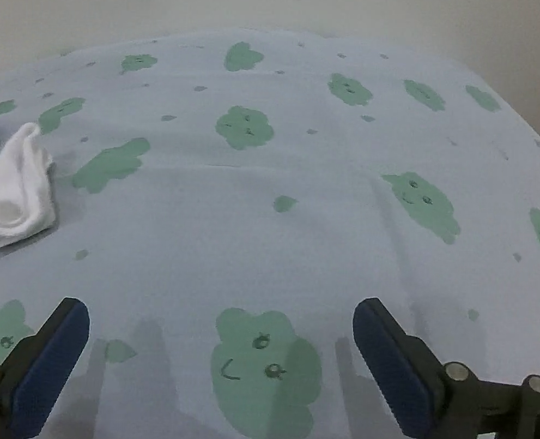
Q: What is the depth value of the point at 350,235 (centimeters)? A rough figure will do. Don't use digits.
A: Seventeen centimetres.
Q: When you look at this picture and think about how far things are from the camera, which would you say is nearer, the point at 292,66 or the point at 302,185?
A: The point at 302,185.
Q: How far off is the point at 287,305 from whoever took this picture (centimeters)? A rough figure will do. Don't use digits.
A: Fourteen centimetres.
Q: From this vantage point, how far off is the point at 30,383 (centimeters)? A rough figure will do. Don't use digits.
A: Six centimetres.
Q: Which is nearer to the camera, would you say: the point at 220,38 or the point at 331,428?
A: The point at 331,428.
